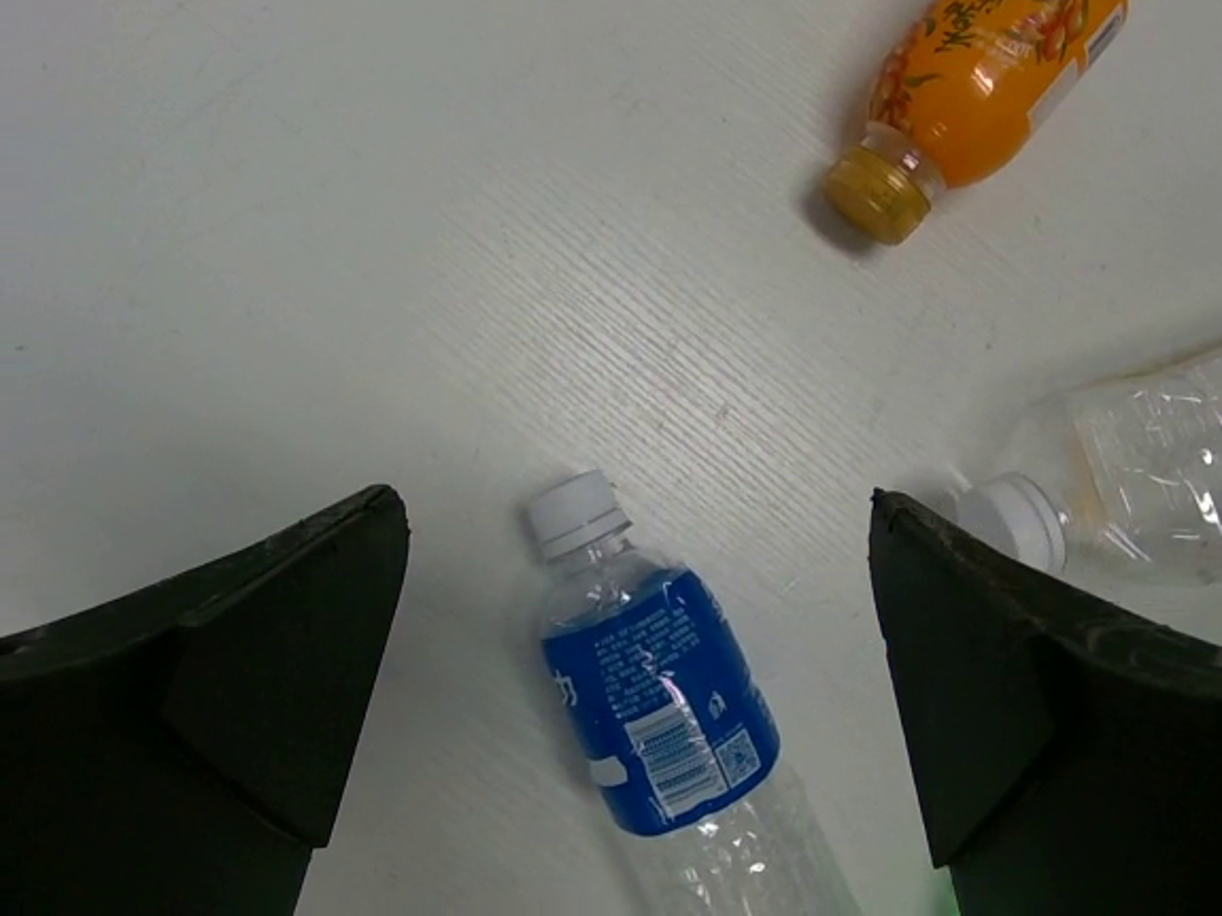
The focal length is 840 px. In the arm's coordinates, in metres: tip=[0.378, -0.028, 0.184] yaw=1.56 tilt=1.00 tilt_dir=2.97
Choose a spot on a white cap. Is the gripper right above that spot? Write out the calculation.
White cap: pixel (574, 513)
Going straight down, the gripper lands at: (557, 502)
Offset right in the picture ≈ 0.005 m
Offset up in the picture ≈ -0.004 m
Picture right, in the arm's axes = (cos(yaw), sin(yaw)) = (cos(1.56), sin(1.56)) = (0.011, 1.000)
Picture up, in the arm's axes = (-sin(yaw), cos(yaw)) = (-1.000, 0.011)
Move = offset right · picture right + offset up · picture up = 0.005 · (0.011, 1.000) + (-0.004) · (-1.000, 0.011) = (0.004, 0.005) m
Goal = tip + move = (0.378, -0.028) + (0.004, 0.005) = (0.382, -0.023) m
Length of the move = √(0.004² + 0.005²) = 0.006 m
Lined up (within 0.02 m)? 0.006 < 0.02, so yes
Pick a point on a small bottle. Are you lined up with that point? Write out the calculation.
Small bottle: pixel (1206, 468)
Going straight down, the gripper lands at: (557, 502)
Offset right in the picture ≈ 0.218 m
Offset up in the picture ≈ 0.010 m
Picture right, in the arm's axes = (cos(yaw), sin(yaw)) = (cos(1.56), sin(1.56)) = (0.011, 1.000)
Picture up, in the arm's axes = (-sin(yaw), cos(yaw)) = (-1.000, 0.011)
Move = offset right · picture right + offset up · picture up = 0.218 · (0.011, 1.000) + 0.010 · (-1.000, 0.011) = (-0.008, 0.218) m
Goal = tip + move = (0.378, -0.028) + (-0.008, 0.218) = (0.370, 0.190) m
Length of the move = √((-0.008)² + 0.218²) = 0.218 m
Lined up (within 0.02 m)? 0.218 ≥ 0.02, so no
